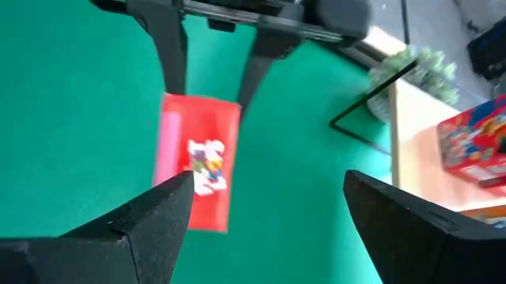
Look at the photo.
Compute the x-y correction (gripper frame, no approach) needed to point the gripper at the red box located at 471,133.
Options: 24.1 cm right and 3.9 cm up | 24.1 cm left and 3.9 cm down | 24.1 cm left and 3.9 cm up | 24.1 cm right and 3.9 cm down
24.1 cm right and 3.9 cm down
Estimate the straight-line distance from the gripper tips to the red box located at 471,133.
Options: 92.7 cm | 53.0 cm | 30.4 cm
30.4 cm
